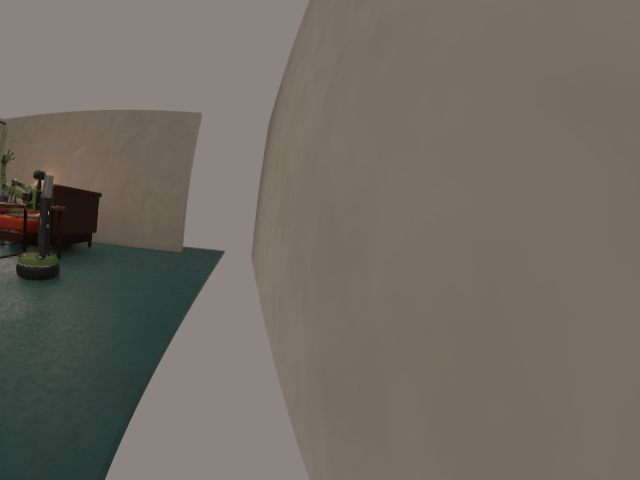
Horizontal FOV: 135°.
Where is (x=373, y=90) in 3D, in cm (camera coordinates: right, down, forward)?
(11.7, -32.7, 52.6)

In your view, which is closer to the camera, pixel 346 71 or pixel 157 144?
pixel 346 71

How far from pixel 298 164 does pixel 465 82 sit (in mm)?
1112

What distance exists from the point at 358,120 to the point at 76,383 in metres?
1.56

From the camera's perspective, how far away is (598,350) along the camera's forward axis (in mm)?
108

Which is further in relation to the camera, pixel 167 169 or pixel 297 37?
pixel 167 169

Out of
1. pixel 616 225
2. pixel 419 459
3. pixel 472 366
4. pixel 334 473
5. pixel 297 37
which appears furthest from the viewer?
pixel 297 37

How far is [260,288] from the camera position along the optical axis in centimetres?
285.4

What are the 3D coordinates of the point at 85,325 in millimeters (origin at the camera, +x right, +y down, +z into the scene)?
(-1627, 593, 1329)

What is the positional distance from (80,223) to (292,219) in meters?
4.78

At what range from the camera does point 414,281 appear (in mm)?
352

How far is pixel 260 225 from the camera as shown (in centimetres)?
388.2

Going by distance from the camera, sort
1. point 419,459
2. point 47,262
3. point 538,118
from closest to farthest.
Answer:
point 538,118
point 419,459
point 47,262

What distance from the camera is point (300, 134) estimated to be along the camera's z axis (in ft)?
4.51

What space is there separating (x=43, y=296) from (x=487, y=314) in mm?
2914

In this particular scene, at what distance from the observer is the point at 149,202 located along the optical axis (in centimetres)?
528.1

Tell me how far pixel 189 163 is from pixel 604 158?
6435 mm

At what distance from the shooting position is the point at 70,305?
60.11 inches

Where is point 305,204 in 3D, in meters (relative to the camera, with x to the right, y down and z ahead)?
(-0.057, -0.140, 1.064)

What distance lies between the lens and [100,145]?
15.683 feet

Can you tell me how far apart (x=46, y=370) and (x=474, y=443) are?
166.6 cm

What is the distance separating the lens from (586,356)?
11.6cm

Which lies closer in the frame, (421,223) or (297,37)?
(421,223)
